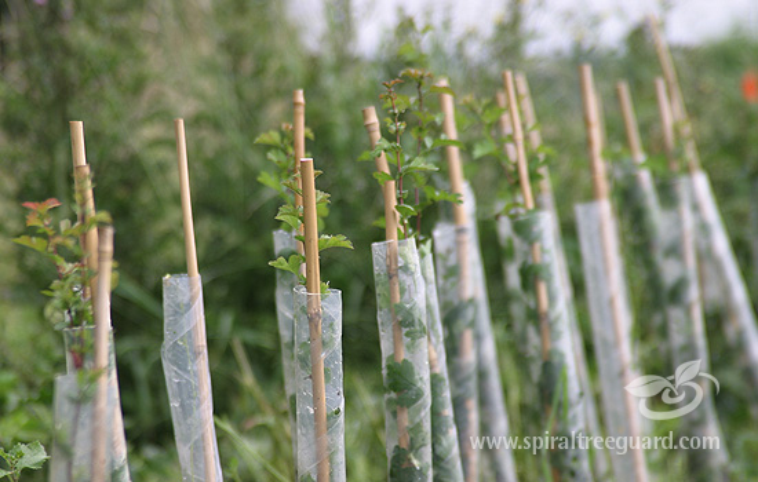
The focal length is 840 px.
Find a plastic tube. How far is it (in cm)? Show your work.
Position in the image: (288, 324)
Edges: (283, 230), (294, 456)
Size in the image = √((294 − 283)² + (456 − 230)²) = 226 px
Physical size ≈ 25.8 cm
Depth = focal length × physical size / size in the image = 840 × 25.8 / 226 = 95.9 cm
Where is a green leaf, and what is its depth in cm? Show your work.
Position in the image: (404, 382)
Edges: (394, 361), (412, 404)
Size in the image = √((412 − 394)² + (404 − 361)²) = 47 px
Physical size ≈ 4.8 cm
Depth = focal length × physical size / size in the image = 840 × 4.8 / 47 = 85.8 cm
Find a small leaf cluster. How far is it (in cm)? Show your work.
Position in the image: (421, 152)
Edges: (411, 68), (412, 236)
Size in the image = √((412 − 411)² + (236 − 68)²) = 168 px
Physical size ≈ 18.3 cm
Depth = focal length × physical size / size in the image = 840 × 18.3 / 168 = 91.5 cm
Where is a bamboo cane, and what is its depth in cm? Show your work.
Position in the image: (390, 260)
Edges: (371, 106), (407, 448)
Size in the image = √((407 − 371)² + (448 − 106)²) = 344 px
Physical size ≈ 35.5 cm
Depth = focal length × physical size / size in the image = 840 × 35.5 / 344 = 86.7 cm
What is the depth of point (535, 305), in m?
1.06
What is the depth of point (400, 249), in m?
0.86
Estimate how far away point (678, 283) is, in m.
1.36
